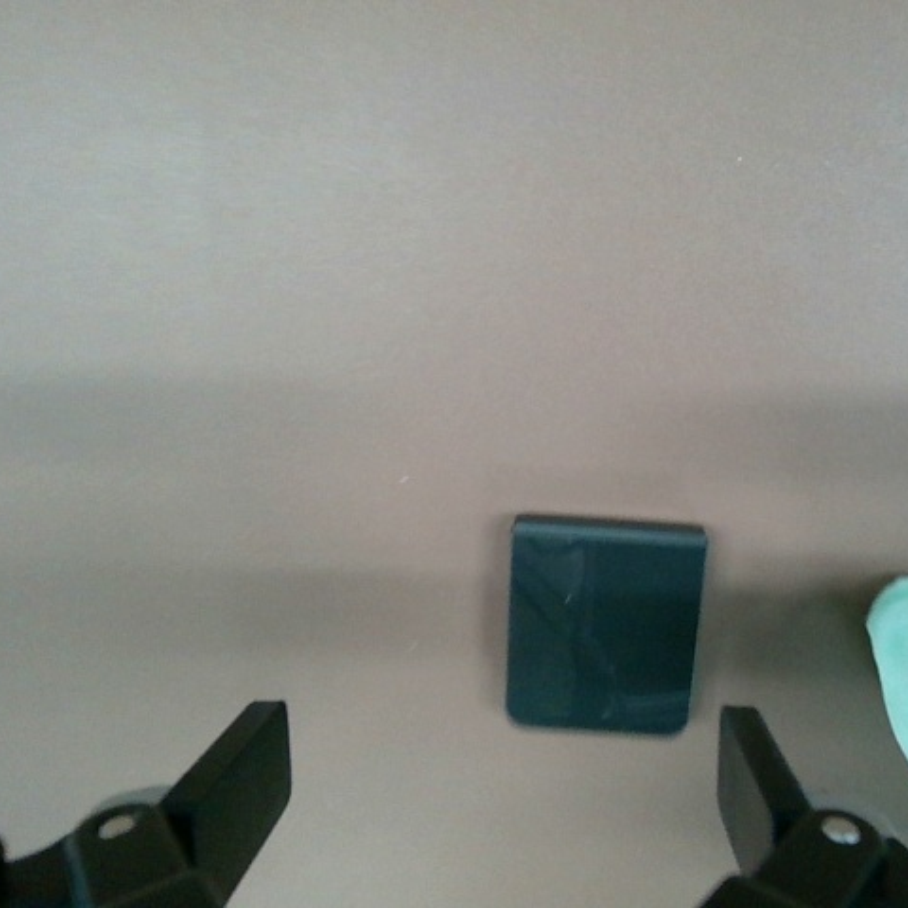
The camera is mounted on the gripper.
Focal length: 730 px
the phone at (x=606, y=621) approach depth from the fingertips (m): 0.112
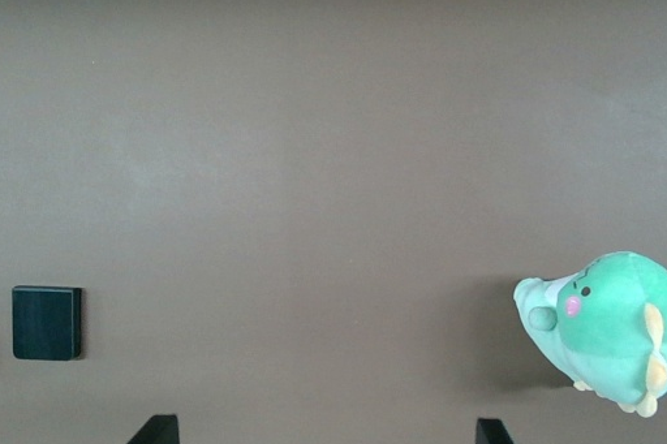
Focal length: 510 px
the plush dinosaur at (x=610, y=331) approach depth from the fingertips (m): 0.223
